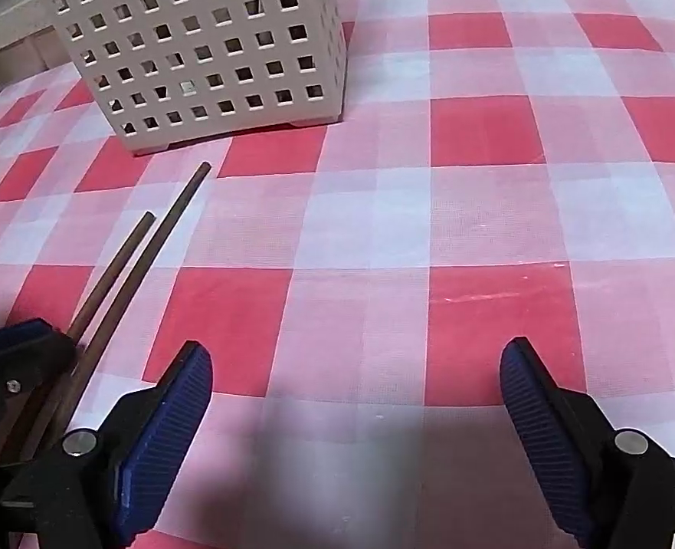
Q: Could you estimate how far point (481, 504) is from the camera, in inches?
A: 5.1 in.
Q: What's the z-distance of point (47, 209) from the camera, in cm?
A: 27.1 cm.
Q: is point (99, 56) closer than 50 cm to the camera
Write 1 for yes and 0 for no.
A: 1
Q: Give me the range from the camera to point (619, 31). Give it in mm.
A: 260 mm.
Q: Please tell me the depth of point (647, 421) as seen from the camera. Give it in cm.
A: 12.9 cm.
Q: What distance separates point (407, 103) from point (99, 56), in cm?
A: 17.6 cm.
